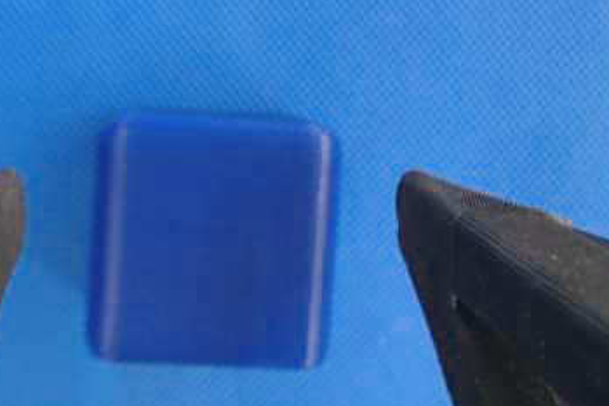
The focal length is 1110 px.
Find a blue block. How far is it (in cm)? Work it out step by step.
Position in the image: (216, 206)
Edges: (207, 362), (219, 117)
Size in pixels = sqrt((219 - 207)**2 + (362 - 117)**2) = 245 px
Physical size ~ 3.9 cm
Distance from the camera = focal length * physical size / size in pixels = 1110 * 3.9 / 245 = 17.7 cm
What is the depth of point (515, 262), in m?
0.116
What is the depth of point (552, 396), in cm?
13.1
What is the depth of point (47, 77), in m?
0.210
